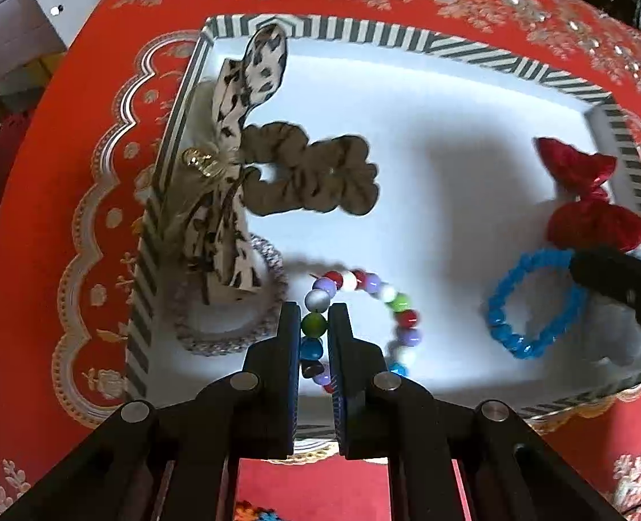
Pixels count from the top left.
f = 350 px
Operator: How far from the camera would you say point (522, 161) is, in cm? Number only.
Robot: 20.6
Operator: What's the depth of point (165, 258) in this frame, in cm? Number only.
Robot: 15.3
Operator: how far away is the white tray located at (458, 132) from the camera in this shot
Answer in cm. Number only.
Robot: 20.6
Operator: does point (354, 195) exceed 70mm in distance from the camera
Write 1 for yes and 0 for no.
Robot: 1
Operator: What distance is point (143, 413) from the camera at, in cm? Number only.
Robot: 6.4
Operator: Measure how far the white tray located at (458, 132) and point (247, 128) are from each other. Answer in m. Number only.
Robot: 0.133
